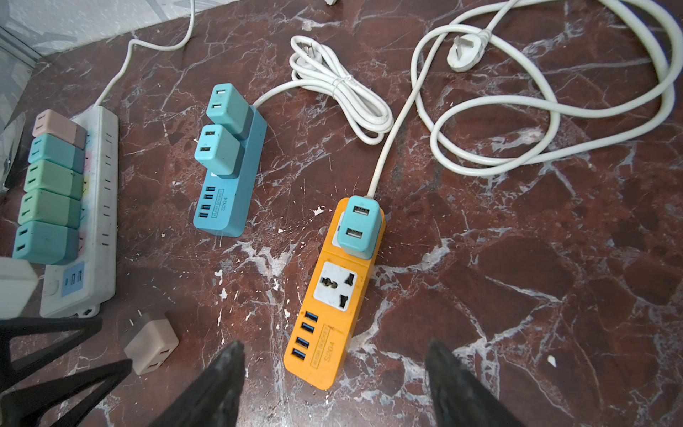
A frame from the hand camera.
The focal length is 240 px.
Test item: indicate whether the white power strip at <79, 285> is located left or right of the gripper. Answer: left
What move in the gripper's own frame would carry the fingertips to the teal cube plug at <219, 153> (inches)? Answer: left: 4.8 in, up: 1.2 in and forward: 7.4 in
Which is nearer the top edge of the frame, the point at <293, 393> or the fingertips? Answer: the fingertips
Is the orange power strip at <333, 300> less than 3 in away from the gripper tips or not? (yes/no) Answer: no
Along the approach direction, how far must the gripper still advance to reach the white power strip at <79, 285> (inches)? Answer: approximately 6.4 in
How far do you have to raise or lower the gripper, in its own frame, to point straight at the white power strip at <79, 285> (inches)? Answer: down: 4.6 in
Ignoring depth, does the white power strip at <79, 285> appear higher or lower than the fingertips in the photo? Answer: higher
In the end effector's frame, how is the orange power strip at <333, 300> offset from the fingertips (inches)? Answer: left: 0.1 in, down: 3.0 in and forward: 4.1 in
